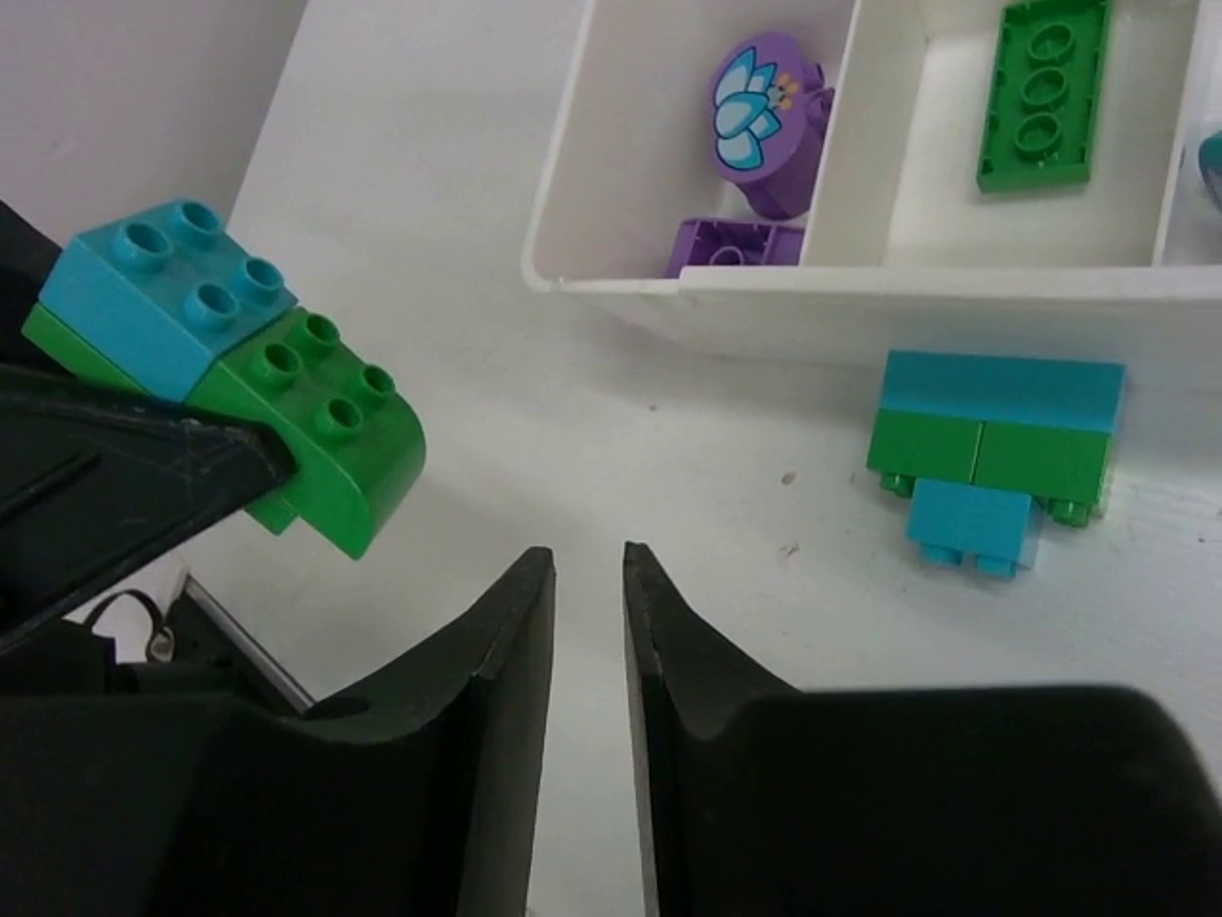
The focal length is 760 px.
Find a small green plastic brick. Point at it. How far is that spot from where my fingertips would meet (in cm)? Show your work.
Where the fingertips would meet: pixel (588, 561), depth ~ 14.9 cm
Small green plastic brick: pixel (1037, 142), depth ~ 23.8 cm
Ahead = object depth - fingertip depth = 23.8 - 14.9 = 8.9 cm
Right of the fingertips ~ 14.0 cm
Down from the fingertips ~ -12.2 cm
Total distance = sqrt(ahead**2 + right**2 + down**2) = sqrt(8.9**2 + 14.0**2 + (-12.2)**2) = 20.6 cm
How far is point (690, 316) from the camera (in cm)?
24.3
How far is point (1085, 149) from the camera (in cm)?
22.4
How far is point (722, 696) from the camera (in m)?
0.07
